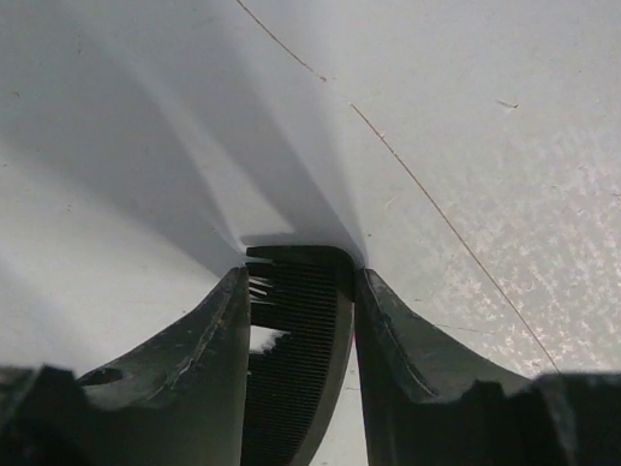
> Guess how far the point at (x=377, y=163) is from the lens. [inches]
About 5.1 inches.
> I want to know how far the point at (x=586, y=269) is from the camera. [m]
Depth: 0.148 meters.
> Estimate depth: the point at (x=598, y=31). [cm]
Maybe 11.0 centimeters.
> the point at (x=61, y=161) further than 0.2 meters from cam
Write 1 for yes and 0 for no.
0
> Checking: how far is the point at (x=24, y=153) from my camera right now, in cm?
Close to 12.7 centimeters.
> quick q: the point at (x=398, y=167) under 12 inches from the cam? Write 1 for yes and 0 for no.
1
